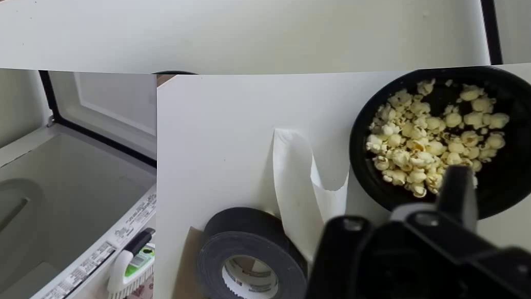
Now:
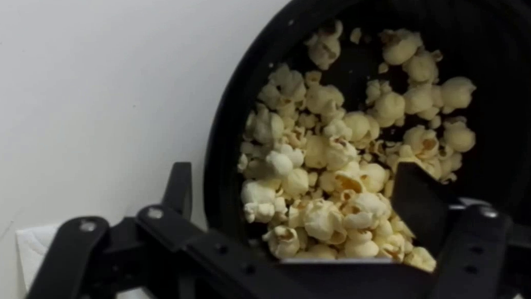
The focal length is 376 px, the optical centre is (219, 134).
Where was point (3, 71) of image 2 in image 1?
[21, 62]
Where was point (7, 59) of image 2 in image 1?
[25, 58]
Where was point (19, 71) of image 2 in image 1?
[28, 64]
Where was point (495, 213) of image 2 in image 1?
on the gripper
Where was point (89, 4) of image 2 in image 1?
[65, 46]
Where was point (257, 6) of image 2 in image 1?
[136, 64]
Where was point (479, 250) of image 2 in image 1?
on the gripper
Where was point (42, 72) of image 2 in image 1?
[37, 67]
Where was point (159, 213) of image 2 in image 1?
on the gripper
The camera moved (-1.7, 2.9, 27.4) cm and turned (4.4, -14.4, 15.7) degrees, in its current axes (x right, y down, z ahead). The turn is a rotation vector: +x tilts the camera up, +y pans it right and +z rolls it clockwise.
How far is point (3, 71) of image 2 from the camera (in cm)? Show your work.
Same point in image 1: (21, 62)
Lens distortion: small
With the camera's turn undone = (21, 62) rotated by (-4.4, 14.4, -15.7) degrees = (123, 135)
Parallax in x = 123 - 3 = 120 px
Pixels from centre = 123 - 219 = -96 px
Depth = (focal length · move right - pixels from centre · move ahead) / parallax = (376 · (-1.7) - (-96) · 27.4) / 120 = (-639.2 - (-2630.4)) / 120 = 1991.2 / 120 = 16.6 cm
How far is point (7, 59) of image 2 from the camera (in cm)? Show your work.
Same point in image 1: (25, 58)
Lens distortion: small
With the camera's turn undone = (25, 58) rotated by (-4.4, 14.4, -15.7) degrees = (125, 131)
Parallax in x = 125 - 7 = 118 px
Pixels from centre = 125 - 219 = -94 px
Depth = (focal length · move right - pixels from centre · move ahead) / parallax = (376 · (-1.7) - (-94) · 27.4) / 118 = (-639.2 - (-2575.6)) / 118 = 1936.4 / 118 = 16.4 cm
